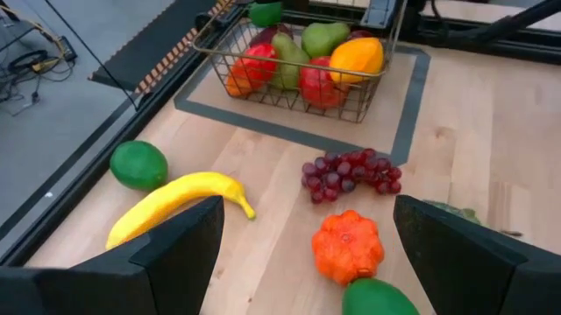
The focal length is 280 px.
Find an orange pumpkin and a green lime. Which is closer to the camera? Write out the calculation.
Orange pumpkin: at (347, 248), depth ≈ 29.1 cm
Green lime: at (138, 163), depth ≈ 37.9 cm
Depths: 29.1 < 37.9
Closer to the camera: orange pumpkin
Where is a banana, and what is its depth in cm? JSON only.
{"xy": [203, 184], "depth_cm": 38.2}
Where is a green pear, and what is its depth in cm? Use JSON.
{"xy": [291, 53], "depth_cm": 45.5}
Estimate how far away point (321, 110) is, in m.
0.477
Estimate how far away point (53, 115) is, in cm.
181.4
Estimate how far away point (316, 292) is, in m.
0.322
